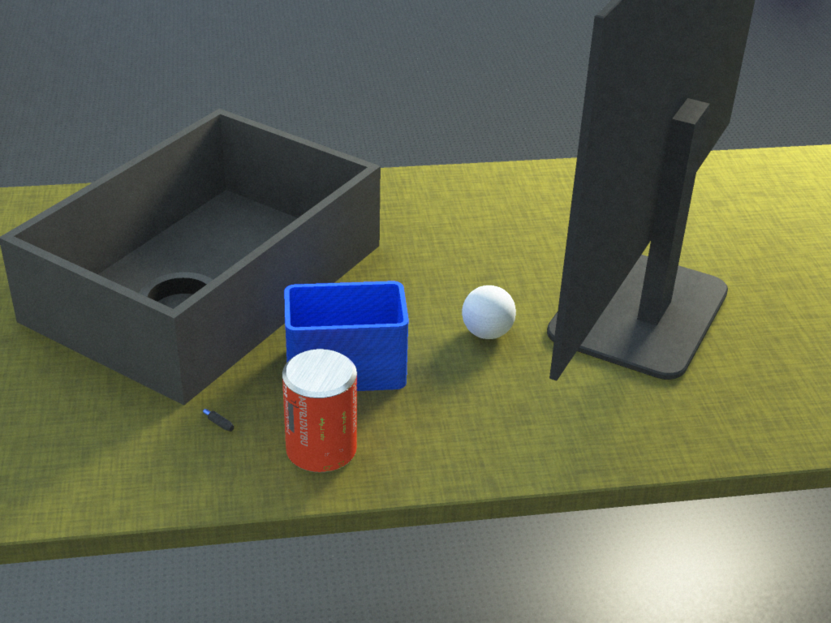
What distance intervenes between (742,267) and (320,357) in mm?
631

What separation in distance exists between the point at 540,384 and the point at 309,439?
11.61 inches

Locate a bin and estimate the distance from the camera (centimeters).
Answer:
(356,342), 131.2 centimeters

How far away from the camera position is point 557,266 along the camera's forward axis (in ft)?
5.115

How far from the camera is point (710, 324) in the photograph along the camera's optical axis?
1.462 metres

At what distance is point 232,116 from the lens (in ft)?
5.262

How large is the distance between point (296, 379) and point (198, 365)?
17.3cm

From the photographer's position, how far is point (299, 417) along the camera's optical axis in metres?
1.205

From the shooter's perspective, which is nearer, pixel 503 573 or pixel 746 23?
pixel 746 23

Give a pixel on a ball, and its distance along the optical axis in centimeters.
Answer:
(488, 312), 139.3 centimeters

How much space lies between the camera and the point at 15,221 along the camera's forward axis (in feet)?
5.271

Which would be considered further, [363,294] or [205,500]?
[363,294]

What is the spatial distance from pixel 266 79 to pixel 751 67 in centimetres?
137.8

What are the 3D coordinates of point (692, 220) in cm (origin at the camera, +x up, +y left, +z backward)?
(12.5, -37.8, -165.6)

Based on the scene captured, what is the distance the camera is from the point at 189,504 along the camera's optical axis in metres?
1.209

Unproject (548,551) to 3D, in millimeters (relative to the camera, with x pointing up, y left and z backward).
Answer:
(-394, -218, -1994)

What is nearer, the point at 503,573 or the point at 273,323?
the point at 273,323

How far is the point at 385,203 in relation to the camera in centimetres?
166.8

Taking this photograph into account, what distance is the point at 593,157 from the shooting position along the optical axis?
1.063m
